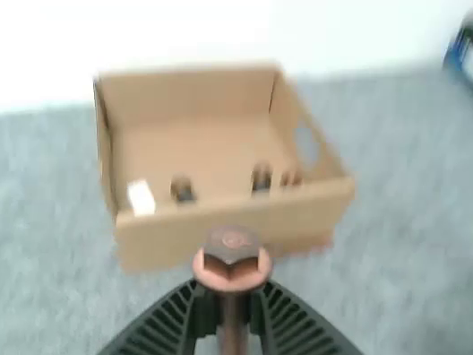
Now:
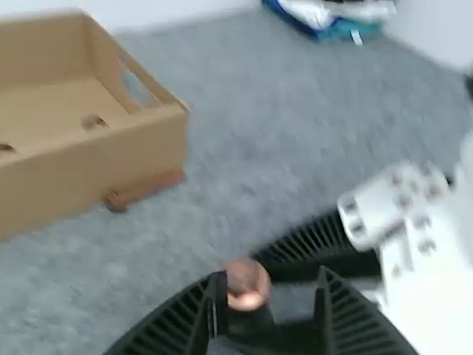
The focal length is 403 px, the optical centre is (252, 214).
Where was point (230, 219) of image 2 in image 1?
[369, 302]
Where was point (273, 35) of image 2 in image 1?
[453, 101]
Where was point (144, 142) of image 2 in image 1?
[307, 210]
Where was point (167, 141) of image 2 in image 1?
[327, 212]
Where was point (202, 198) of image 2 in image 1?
[345, 272]
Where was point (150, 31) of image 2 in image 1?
[328, 82]
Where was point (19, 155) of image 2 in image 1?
[203, 207]
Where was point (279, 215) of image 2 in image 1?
[420, 312]
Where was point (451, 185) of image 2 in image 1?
out of view
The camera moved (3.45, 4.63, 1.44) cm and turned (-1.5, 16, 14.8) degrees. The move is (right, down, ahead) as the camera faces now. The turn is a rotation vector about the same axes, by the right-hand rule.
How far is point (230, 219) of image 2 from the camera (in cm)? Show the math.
Same point in image 1: (369, 302)
Lens distortion: small
Without the rotation = (369, 302) rotated by (1.5, -16, -14.8) degrees = (270, 270)
Shift in y = 270 - 219 = 51 px
Pixels from centre = 270 - 214 = 56 px
Depth = (focal length * move down - pixels from centre * move ahead) / shift = (403 * 4.63 - 56 * 1.44) / 51 = (1865.89 - 80.64) / 51 = 1785.25 / 51 = 35.0 cm
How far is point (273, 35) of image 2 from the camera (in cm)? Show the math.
Same point in image 1: (453, 101)
Lens distortion: small
Without the rotation = (453, 101) rotated by (1.5, -16, -14.8) degrees = (296, 69)
Shift in y = 69 - 35 = 34 px
Pixels from centre = 69 - 214 = -145 px
Depth = (focal length * move down - pixels from centre * move ahead) / shift = (403 * 4.63 - (-145) * 1.44) / 34 = (1865.89 - (-208.8)) / 34 = 2074.69 / 34 = 61.0 cm
